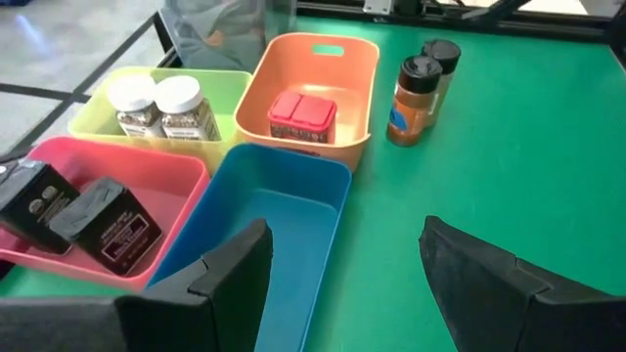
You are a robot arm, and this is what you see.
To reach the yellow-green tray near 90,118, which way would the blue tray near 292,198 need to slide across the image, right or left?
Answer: left
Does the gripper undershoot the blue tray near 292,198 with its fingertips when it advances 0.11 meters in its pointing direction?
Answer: yes
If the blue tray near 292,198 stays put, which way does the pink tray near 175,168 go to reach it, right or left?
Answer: right
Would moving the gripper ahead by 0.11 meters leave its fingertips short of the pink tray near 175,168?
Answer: yes
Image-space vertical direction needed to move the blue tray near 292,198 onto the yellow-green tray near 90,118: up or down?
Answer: up
